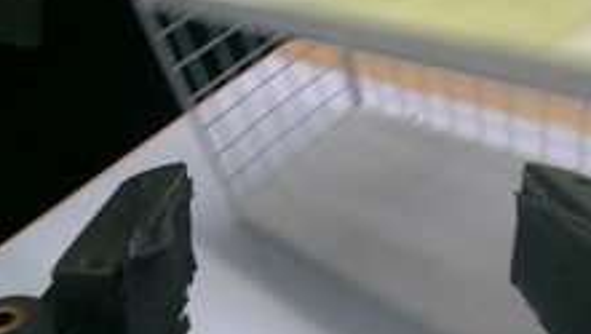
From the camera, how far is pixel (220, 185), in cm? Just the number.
52.0
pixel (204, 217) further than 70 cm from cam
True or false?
false
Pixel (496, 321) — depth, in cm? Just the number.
33.5
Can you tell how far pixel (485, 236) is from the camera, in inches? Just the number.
15.1
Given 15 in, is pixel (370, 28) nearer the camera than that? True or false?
true
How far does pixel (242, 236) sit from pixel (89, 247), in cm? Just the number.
39.1
